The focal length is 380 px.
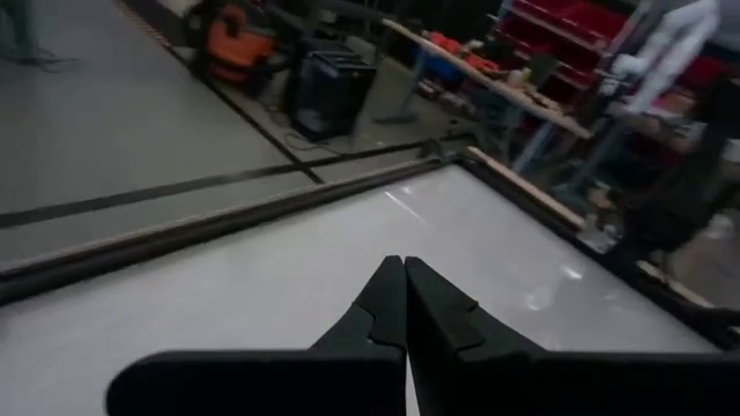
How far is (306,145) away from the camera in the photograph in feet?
8.298

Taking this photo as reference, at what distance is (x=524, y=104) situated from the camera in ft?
8.721

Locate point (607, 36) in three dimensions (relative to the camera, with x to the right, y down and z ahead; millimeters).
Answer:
(2184, -1627, 3443)

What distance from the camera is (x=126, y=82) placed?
2265 millimetres

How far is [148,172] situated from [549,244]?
1707 millimetres

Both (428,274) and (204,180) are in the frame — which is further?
(204,180)

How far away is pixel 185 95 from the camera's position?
2414 mm

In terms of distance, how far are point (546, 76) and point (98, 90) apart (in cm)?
321.5

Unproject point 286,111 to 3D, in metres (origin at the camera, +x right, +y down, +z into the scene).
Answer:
(-0.640, -0.741, 2.774)

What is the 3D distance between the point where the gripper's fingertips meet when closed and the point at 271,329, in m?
0.260

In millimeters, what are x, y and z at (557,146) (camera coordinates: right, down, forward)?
(1639, -577, 3296)

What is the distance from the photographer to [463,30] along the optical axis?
4.263 metres

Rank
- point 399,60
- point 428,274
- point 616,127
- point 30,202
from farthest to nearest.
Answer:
point 399,60 > point 616,127 > point 30,202 > point 428,274

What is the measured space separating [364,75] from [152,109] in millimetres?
1336

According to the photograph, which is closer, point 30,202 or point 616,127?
point 30,202

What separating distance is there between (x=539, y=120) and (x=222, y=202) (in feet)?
8.754

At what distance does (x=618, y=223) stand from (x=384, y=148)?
230.0cm

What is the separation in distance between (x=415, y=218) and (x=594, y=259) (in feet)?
1.262

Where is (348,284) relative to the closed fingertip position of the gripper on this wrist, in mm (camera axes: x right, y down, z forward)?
(-37, 62, 304)

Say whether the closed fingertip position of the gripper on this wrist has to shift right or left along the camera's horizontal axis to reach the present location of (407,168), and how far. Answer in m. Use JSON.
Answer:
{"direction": "right", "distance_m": 0.054}

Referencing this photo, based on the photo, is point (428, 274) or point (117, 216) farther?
point (117, 216)

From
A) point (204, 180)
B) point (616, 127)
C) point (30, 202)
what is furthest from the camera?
point (616, 127)

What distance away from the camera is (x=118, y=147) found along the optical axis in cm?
176.9

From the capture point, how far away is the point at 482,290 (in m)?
0.496

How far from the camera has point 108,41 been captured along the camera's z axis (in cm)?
261.9

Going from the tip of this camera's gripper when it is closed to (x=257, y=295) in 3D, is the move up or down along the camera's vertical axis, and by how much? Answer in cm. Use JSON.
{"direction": "down", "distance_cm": 6.1}

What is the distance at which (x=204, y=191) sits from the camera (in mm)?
1753
